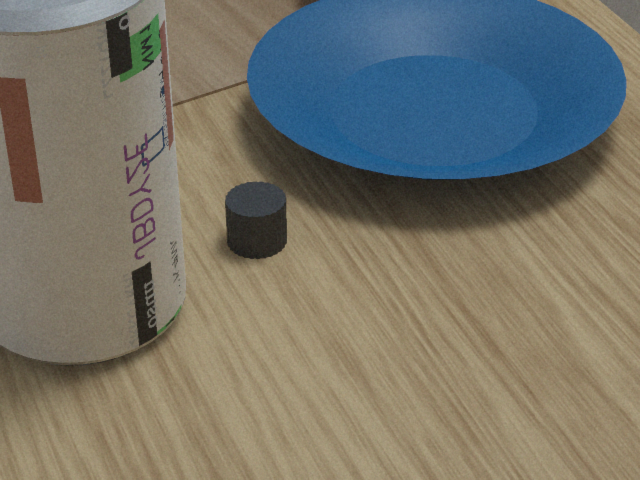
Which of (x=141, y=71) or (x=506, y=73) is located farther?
(x=506, y=73)

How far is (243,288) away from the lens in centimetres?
48.3

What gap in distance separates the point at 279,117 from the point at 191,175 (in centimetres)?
3.8

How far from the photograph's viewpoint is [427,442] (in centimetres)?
42.8

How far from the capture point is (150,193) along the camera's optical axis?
0.428m

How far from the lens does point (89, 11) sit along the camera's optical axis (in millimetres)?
384

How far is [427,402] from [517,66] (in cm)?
18.8

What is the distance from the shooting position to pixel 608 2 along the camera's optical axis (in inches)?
49.20

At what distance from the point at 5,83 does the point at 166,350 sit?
109mm

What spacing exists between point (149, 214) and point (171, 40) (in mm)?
193

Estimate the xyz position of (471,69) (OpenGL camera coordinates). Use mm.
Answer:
(60, 67, -585)

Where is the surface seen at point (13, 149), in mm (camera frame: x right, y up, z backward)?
(-83, 24, -402)

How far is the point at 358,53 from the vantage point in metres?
0.588

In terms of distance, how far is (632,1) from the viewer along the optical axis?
1.215 m

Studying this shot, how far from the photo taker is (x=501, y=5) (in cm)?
59.8

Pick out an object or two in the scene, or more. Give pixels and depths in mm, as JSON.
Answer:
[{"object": "cap", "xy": [256, 220], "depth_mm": 486}]

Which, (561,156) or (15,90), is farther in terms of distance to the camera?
(561,156)

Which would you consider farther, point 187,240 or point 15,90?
point 187,240
